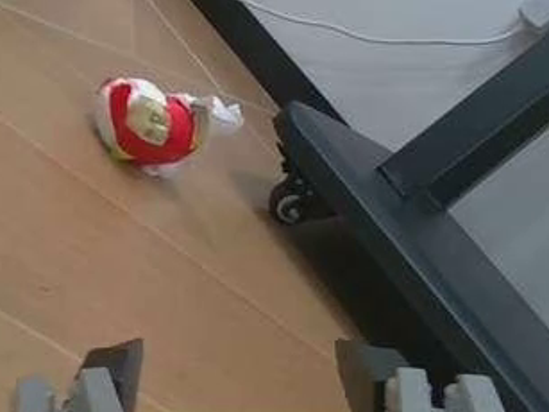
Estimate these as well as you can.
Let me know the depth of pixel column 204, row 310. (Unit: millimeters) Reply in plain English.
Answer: Somewhere near 393 mm.
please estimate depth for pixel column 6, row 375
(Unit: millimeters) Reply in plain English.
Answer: Somewhere near 237 mm.
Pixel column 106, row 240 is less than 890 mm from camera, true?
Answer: Yep
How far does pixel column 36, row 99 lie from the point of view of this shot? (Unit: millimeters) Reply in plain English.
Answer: Close to 407 mm.
